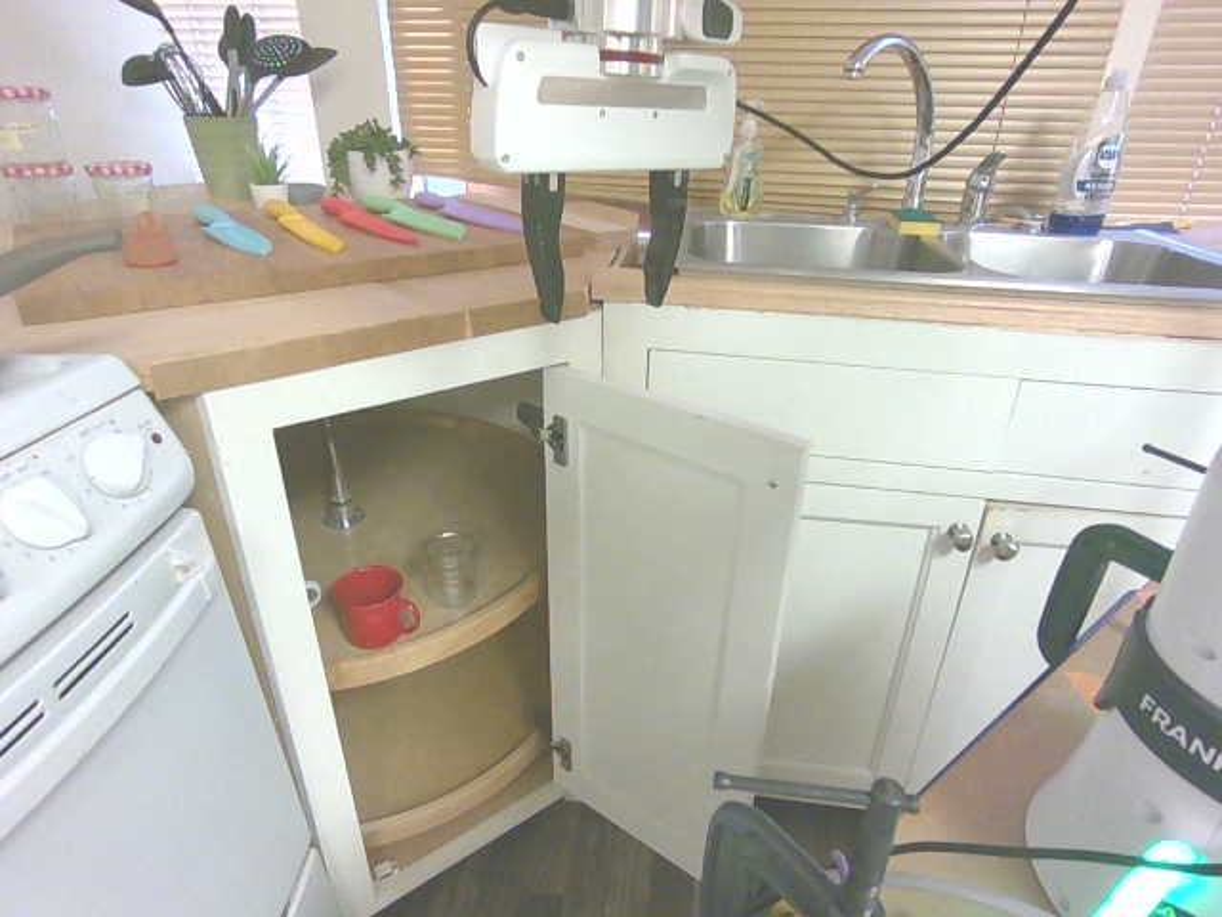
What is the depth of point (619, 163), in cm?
49.2
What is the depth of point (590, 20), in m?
0.436
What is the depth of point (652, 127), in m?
0.497
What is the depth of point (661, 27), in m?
0.444
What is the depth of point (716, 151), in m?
0.538
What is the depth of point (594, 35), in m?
0.445
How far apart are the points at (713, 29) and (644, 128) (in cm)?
7.4
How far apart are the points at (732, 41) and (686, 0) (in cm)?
5.5
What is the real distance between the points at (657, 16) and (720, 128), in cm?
10.8
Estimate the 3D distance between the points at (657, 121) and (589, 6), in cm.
8.7
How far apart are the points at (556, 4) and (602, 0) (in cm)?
3.2
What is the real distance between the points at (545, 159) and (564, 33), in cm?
7.4
